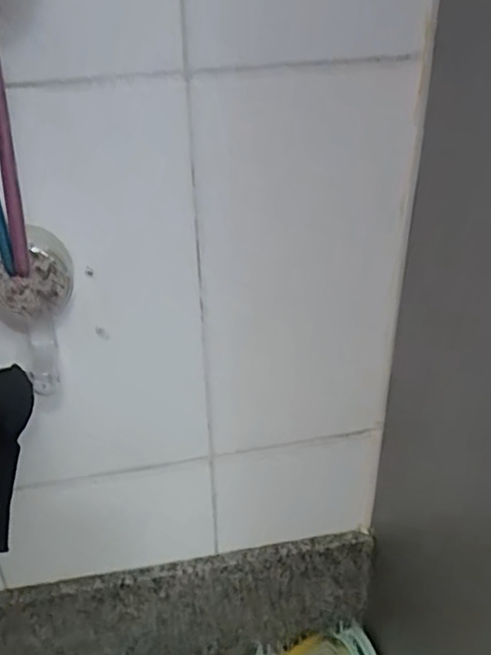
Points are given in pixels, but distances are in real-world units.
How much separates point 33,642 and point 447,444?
0.431 metres

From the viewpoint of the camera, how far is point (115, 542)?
560 mm

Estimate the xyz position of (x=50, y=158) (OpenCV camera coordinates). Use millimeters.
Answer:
(-143, -121, 490)

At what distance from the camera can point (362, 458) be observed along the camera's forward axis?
597mm

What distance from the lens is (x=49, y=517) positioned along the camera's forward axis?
53.2 cm

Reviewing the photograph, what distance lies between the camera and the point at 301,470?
1.921 ft

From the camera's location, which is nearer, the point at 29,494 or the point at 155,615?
the point at 29,494

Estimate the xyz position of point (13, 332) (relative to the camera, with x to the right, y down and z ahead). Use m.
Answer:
(-0.168, 0.005, 0.467)

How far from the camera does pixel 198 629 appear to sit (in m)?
0.611

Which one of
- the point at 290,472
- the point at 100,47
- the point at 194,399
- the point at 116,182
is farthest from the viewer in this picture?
the point at 290,472

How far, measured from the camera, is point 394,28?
321 millimetres

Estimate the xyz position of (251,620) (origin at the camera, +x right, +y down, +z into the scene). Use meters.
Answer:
(0.007, 0.295, 0.621)

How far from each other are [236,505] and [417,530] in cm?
20.4

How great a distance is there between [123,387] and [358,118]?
0.260 meters

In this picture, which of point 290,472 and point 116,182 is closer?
point 116,182

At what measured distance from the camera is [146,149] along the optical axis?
45.7 cm

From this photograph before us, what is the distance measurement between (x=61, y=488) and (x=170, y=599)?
16.3 centimetres

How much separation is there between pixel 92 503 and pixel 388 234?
0.321 metres

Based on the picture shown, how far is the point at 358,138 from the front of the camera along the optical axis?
37.8 cm

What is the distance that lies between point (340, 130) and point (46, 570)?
1.422 ft

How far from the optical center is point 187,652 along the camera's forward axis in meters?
0.622

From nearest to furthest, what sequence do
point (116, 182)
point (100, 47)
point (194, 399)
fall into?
point (100, 47) < point (116, 182) < point (194, 399)
